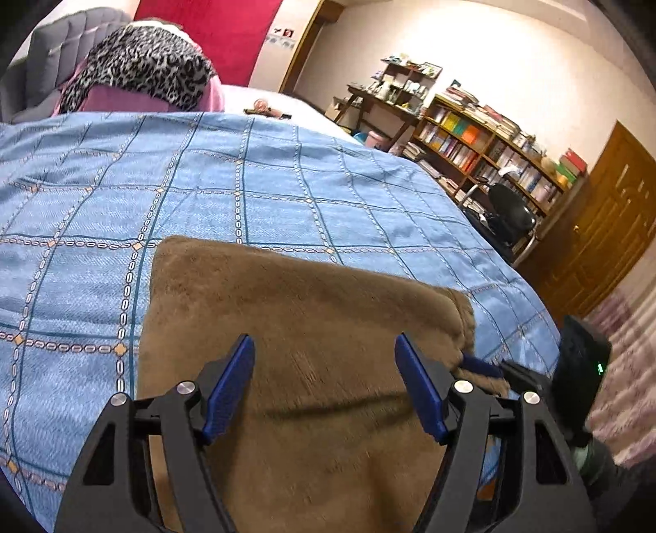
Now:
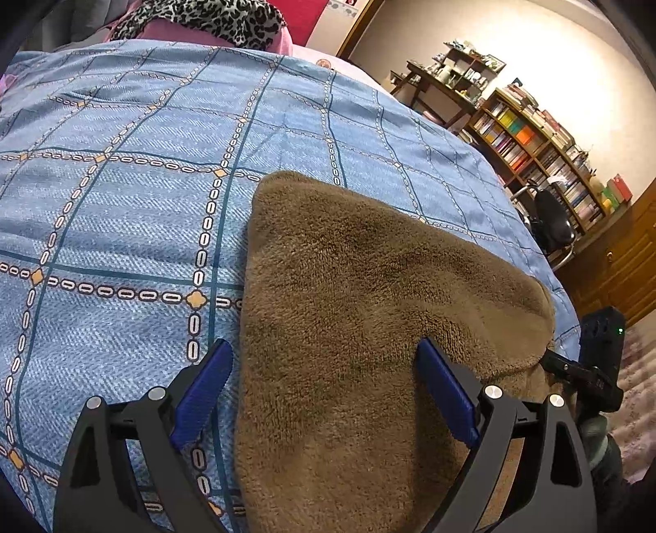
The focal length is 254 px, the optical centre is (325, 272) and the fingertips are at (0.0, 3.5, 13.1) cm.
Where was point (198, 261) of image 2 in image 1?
[121, 321]
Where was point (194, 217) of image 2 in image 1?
[118, 286]
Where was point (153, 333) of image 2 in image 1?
[95, 374]
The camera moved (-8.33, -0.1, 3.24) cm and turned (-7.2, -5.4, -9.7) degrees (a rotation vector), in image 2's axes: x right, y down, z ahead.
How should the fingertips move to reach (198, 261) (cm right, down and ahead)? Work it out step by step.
Same point in image 1: (121, 321)
Lens distortion: too large to triangulate
Estimated depth ≈ 15.1 cm
Right of the camera ≈ -8.4 cm
Down from the camera ≈ -0.7 cm
Offset = (right, down, depth) - fingertips = (-8.4, -0.7, 15.1) - (0.0, 3.5, 13.1) = (-8.4, -4.2, 2.0) cm
Would the fingertips close on that exact spot? no
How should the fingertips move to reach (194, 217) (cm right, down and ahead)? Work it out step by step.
Same point in image 1: (118, 286)
Lens distortion: too large to triangulate
Estimated depth ≈ 16.7 cm
Right of the camera ≈ -9.8 cm
Down from the camera ≈ -4.1 cm
Offset = (right, down, depth) - fingertips = (-9.8, -4.1, 16.7) - (0.0, 3.5, 13.1) = (-9.8, -7.6, 3.6) cm
Would the fingertips close on that exact spot? no
